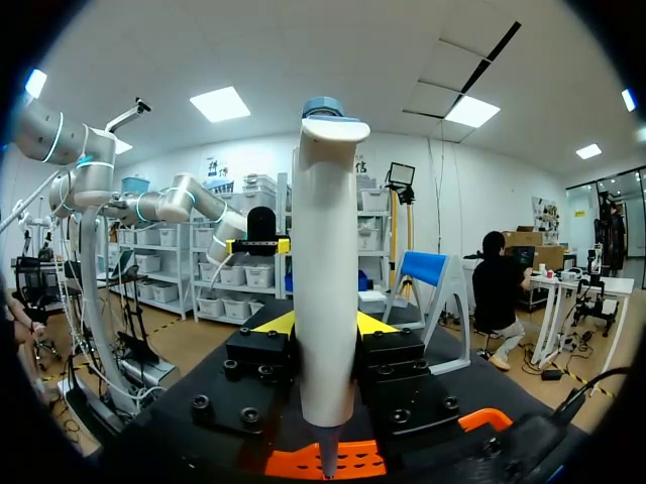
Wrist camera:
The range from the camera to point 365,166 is 108.3 inches.
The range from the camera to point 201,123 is 89.0 inches.
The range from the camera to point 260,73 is 60.4 inches.
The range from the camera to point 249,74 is 59.7 inches.
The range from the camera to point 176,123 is 82.7 inches.
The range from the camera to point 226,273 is 87.7 inches.
